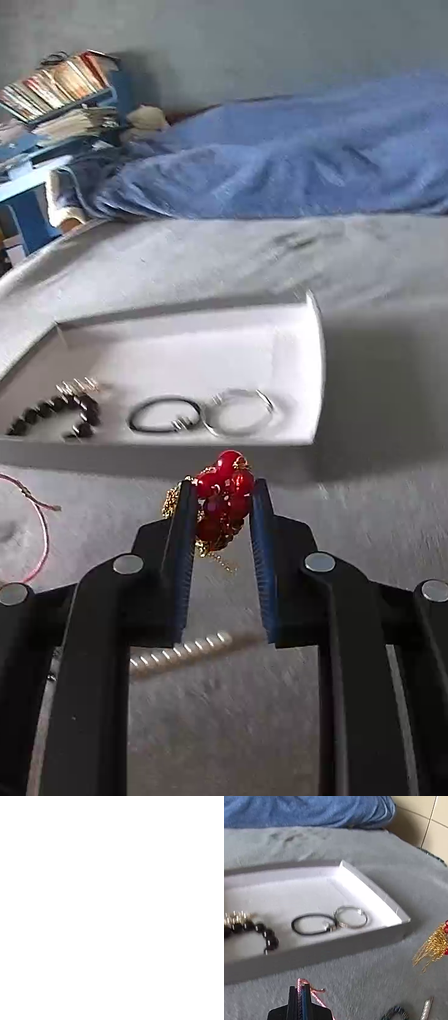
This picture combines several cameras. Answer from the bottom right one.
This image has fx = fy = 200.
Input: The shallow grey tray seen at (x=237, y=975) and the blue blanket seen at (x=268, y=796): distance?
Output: Somewhere around 84.9 cm.
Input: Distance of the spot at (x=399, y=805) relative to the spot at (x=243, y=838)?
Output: 152.4 cm or so.
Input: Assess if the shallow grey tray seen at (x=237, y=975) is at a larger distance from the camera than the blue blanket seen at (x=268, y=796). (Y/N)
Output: N.
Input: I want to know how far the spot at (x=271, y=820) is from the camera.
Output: Its depth is about 78.4 cm.
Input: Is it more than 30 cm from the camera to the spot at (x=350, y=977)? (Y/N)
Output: N.
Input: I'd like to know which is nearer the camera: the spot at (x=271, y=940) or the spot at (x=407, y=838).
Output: The spot at (x=271, y=940).
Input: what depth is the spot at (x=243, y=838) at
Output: It's about 53.9 cm away.
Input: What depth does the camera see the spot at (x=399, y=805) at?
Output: 156.4 cm from the camera.
